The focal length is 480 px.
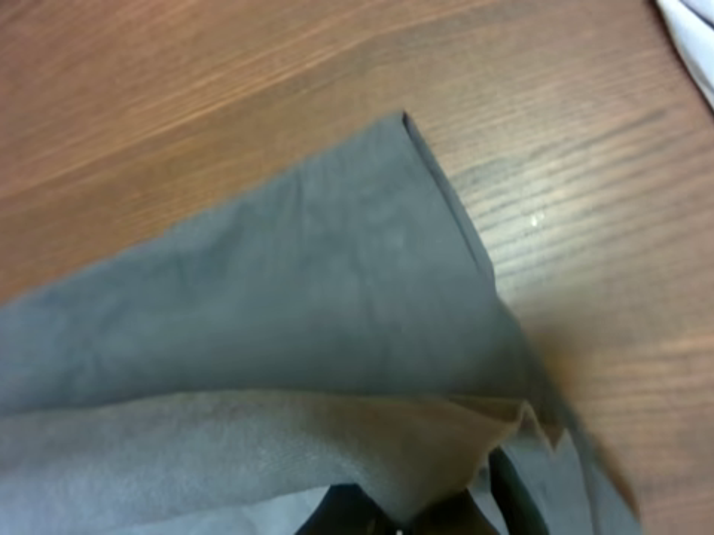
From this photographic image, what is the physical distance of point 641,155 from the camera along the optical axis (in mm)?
253

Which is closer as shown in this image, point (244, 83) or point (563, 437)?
point (563, 437)

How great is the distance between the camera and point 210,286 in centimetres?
33.9

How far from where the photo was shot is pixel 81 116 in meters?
0.39

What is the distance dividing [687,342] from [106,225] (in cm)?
39.0

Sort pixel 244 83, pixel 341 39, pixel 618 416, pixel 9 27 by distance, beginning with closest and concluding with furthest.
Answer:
pixel 618 416 → pixel 341 39 → pixel 244 83 → pixel 9 27

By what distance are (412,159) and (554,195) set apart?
8.7 cm

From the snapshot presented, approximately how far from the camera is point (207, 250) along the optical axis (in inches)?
13.37

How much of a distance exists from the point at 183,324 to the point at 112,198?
0.370 feet

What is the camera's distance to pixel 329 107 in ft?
1.04

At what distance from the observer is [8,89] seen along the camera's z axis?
0.41m

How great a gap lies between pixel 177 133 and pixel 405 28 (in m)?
0.17

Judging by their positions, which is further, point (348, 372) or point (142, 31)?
point (142, 31)

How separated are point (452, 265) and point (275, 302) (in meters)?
0.12

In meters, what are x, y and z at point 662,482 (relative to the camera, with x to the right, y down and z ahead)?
(0.163, 0.115, 0.242)

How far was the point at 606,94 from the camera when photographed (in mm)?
260

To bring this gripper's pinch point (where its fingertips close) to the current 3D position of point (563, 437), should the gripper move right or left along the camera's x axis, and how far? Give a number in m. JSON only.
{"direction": "right", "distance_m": 0.105}

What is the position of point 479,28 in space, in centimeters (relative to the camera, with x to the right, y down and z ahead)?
(7.5, -14.5, 28.6)

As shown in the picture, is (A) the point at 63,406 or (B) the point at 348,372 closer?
(B) the point at 348,372

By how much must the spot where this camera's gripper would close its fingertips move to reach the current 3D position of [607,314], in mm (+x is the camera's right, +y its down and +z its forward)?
(130, -9, 160)

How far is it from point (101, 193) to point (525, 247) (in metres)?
0.31

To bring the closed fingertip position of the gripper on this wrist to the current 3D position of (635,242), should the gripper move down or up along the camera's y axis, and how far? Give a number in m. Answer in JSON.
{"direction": "up", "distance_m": 0.048}

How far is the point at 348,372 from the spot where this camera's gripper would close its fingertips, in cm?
21.2

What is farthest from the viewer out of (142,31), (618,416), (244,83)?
(142,31)

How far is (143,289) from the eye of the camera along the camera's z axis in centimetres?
35.7

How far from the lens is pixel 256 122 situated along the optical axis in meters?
0.33

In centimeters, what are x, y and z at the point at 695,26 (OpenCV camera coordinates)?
(17.2, -12.3, 22.9)
